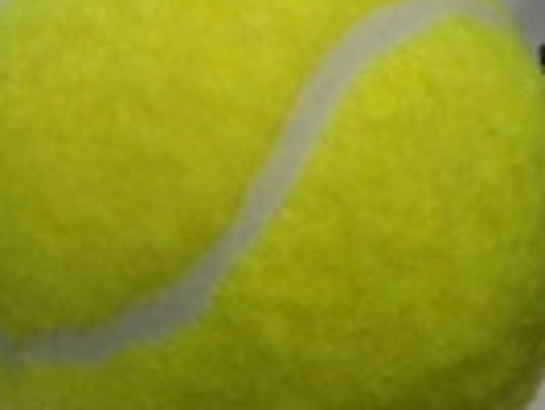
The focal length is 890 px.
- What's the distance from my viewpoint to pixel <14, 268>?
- About 8.2 cm
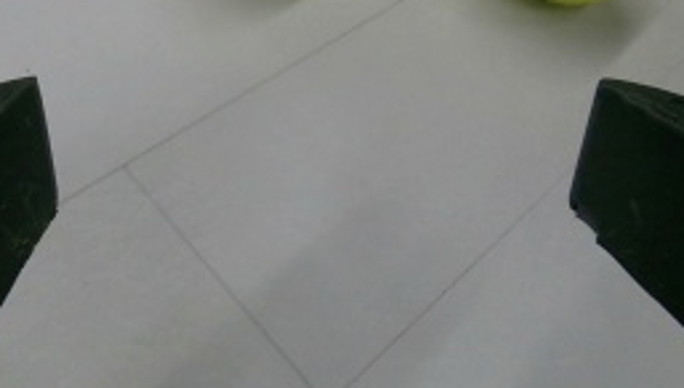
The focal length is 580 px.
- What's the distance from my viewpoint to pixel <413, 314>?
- About 16.3 cm
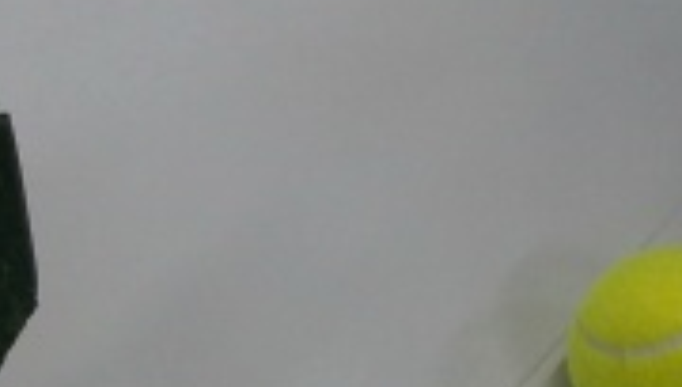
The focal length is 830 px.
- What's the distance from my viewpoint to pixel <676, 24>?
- About 44.2 cm
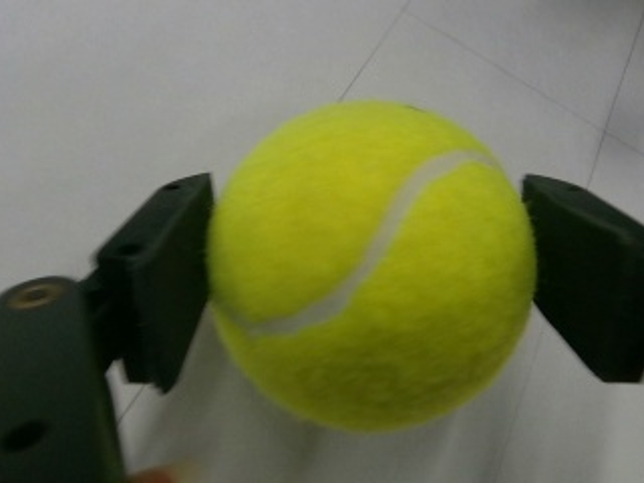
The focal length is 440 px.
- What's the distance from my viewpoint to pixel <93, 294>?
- About 7.5 cm
